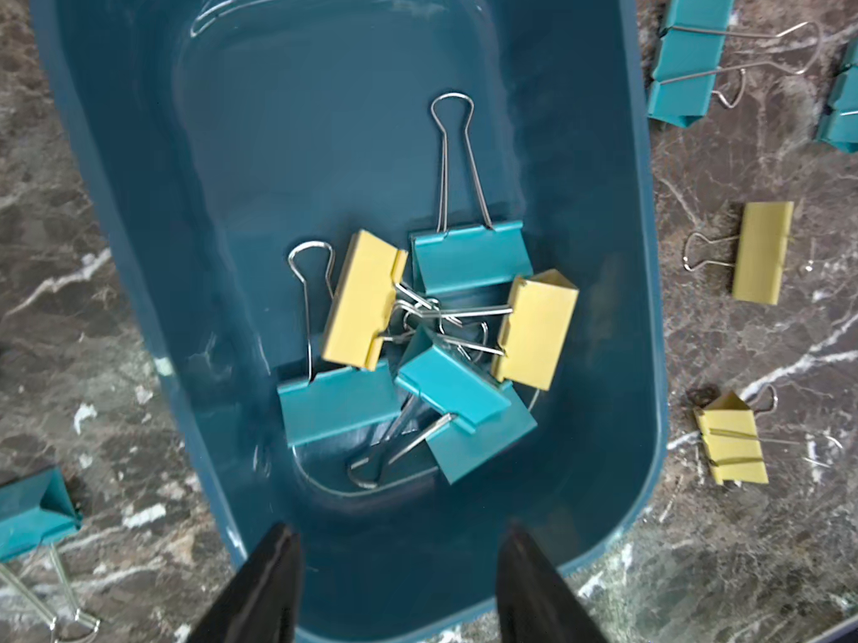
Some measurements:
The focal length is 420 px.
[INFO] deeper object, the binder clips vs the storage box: the binder clips
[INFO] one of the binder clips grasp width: 2.6 centimeters
